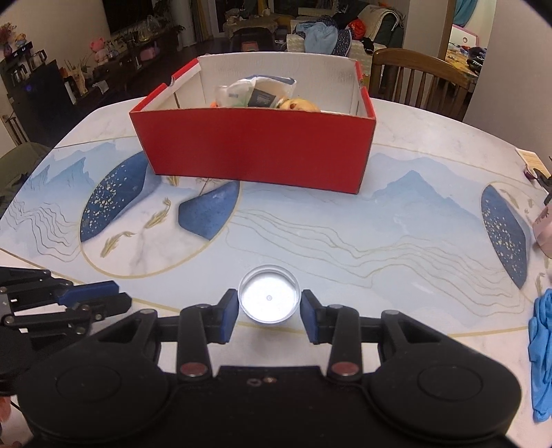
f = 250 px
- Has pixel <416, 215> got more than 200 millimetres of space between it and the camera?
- yes
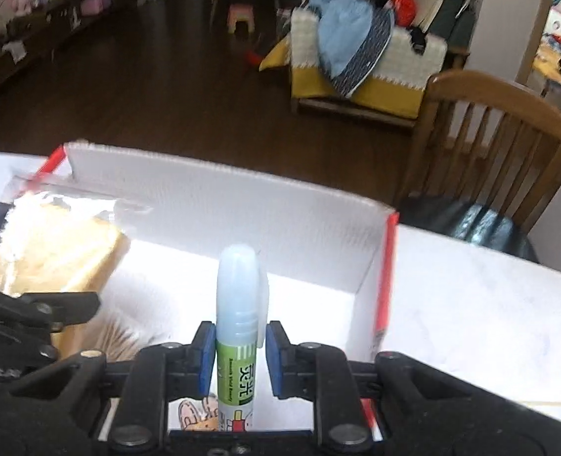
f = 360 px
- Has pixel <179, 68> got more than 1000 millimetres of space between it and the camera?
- yes
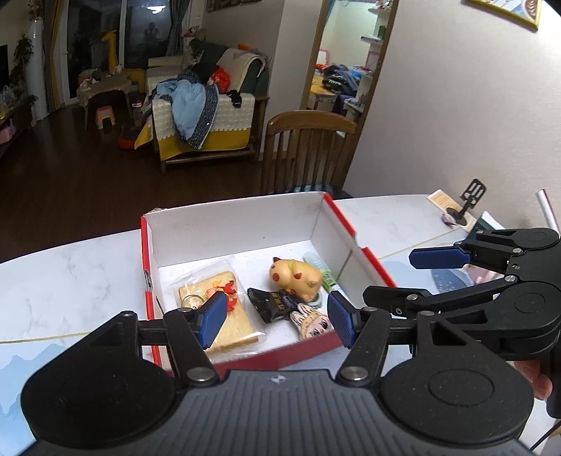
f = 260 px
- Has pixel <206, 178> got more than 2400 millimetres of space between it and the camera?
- no
